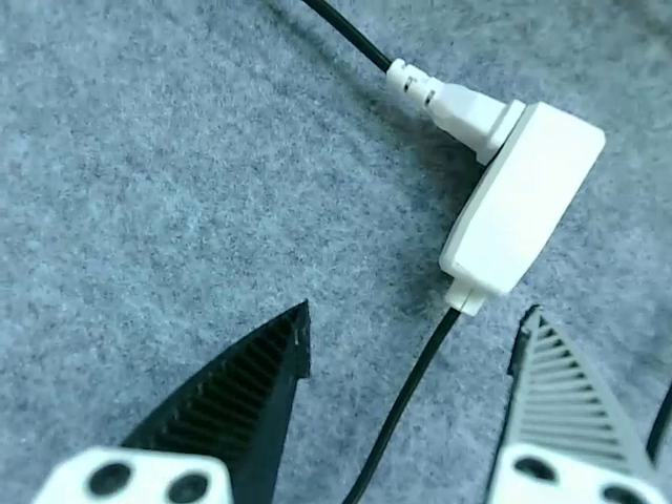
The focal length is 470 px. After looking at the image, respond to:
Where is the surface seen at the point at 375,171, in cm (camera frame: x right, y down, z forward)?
(1.3, -2.5, 14.8)

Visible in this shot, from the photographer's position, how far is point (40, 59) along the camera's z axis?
0.156 meters

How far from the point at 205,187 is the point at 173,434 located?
3.41 inches

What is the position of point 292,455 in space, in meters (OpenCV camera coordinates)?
(-0.013, 0.063, 0.147)

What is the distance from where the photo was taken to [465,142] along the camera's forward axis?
5.17 inches

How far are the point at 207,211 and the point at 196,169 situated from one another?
0.014 meters

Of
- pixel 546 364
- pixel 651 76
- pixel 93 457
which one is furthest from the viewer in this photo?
pixel 651 76

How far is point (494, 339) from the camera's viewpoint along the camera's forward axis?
5.66 inches

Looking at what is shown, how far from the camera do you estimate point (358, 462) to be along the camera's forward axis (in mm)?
145

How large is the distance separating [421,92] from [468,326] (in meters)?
0.070

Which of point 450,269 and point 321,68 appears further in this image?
point 321,68

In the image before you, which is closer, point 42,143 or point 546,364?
point 546,364

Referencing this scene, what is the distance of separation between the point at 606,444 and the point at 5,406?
0.170m

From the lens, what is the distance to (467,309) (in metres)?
0.128

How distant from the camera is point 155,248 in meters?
0.152

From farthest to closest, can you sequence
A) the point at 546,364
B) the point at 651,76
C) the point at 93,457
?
the point at 651,76
the point at 546,364
the point at 93,457

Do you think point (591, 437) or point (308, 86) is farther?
point (308, 86)

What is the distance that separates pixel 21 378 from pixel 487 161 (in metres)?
0.159

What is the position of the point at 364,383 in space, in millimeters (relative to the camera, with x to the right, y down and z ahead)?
(9, 41, 146)

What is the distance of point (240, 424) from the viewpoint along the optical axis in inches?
3.55

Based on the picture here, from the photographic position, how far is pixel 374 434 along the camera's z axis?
14.5cm

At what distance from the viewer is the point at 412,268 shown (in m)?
0.146

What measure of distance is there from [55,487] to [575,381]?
9.4cm
